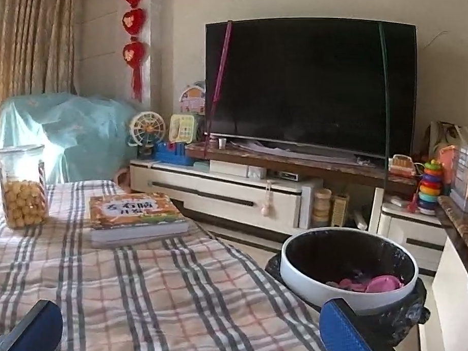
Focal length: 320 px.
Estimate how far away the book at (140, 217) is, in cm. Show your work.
Physical size ≈ 15.7 cm
Endpoints: (89, 221), (181, 214)
Size in the image = √((181 - 89)² + (221 - 214)²) = 92 px
Distance = focal length × physical size / size in the image = 320 × 15.7 / 92 = 54.6 cm
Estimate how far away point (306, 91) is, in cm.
147.1
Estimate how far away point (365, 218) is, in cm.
147.8
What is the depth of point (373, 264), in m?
0.44
